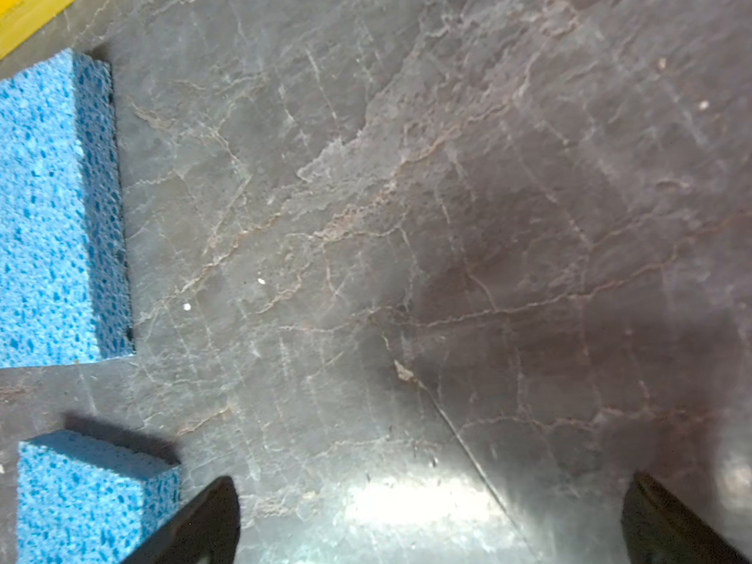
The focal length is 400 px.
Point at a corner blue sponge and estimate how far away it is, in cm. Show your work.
Pixel: (43, 125)
Endpoints: (39, 63), (61, 364)
Size in the image = √((61 - 39)² + (364 - 63)²) = 302 px
Real size ≈ 11.8 cm
Distance = focal length × real size / size in the image = 400 × 11.8 / 302 = 15.6 cm
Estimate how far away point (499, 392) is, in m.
0.117
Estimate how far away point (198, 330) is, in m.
0.156
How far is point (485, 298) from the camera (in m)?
0.118
